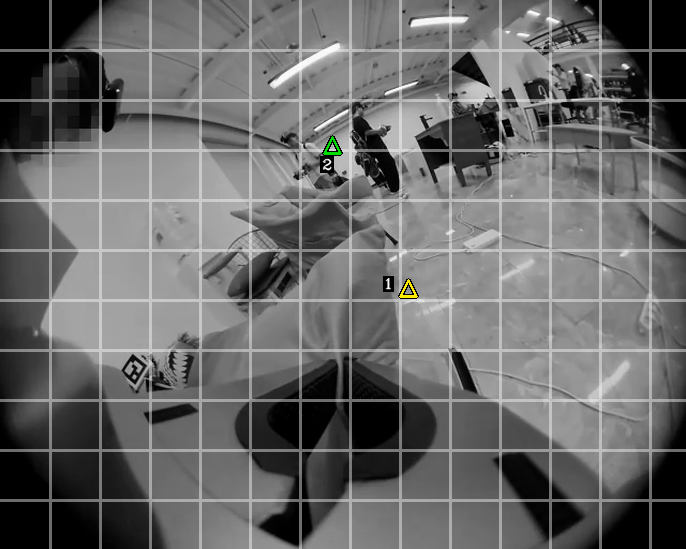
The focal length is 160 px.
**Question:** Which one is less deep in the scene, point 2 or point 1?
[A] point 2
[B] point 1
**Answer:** B

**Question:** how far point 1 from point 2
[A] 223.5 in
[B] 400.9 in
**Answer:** A

